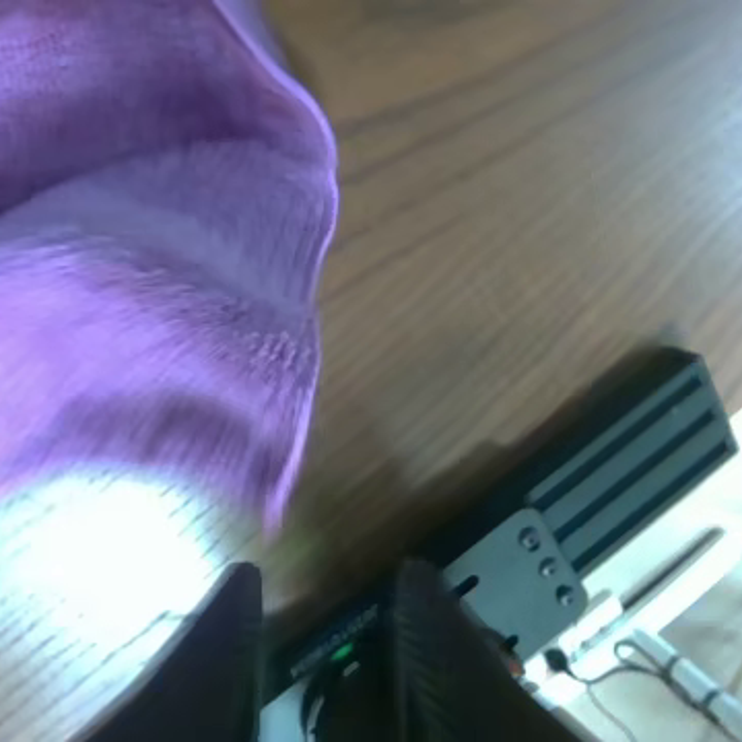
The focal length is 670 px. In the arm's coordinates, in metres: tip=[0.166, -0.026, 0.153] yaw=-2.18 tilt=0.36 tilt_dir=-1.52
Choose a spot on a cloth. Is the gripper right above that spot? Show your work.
Cloth: at (5, 188)
Spot straight below the gripper: (201, 380)
Offset right in the picture ~ -0.059 m
Offset up in the picture ~ 0.066 m
Picture right, in the arm's axes = (cos(yaw), sin(yaw)) = (cos(-2.18), sin(-2.18)) = (-0.572, -0.820)
Picture up, in the arm's axes = (-sin(yaw), cos(yaw)) = (0.820, -0.572)
Move = offset right * picture right + offset up * picture up = -0.059 * (-0.572, -0.820) + 0.066 * (0.820, -0.572) = (0.088, 0.011) m
Goal = tip + move = (0.166, -0.026) + (0.088, 0.011) = (0.254, -0.015) m
Distance to move = sqrt(0.088**2 + 0.011**2) = 0.089 m
Lined up (within 0.02 m)? 0.089 >= 0.02, so no
